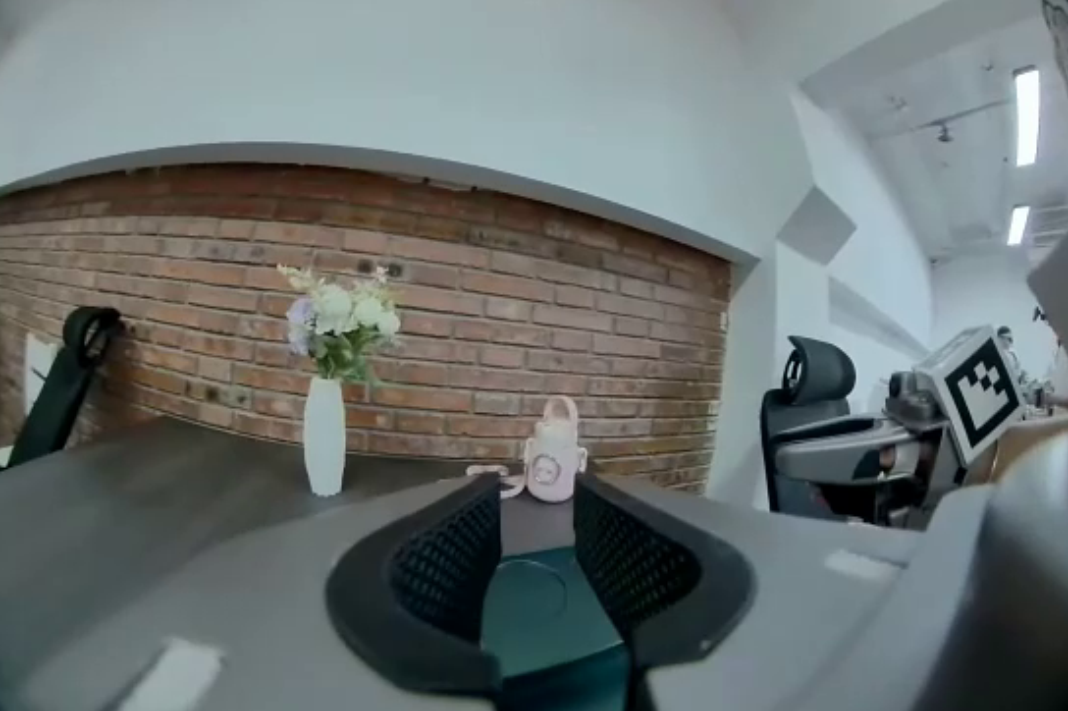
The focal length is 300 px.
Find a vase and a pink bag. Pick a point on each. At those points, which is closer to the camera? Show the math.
Vase: pixel (322, 417), depth: about 42.5 cm
Pink bag: pixel (554, 454), depth: about 52.7 cm
Comparison: 42.5 < 52.7
Closer to the camera: vase
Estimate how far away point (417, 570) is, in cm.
6.3
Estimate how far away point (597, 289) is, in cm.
79.5
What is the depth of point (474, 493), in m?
0.096
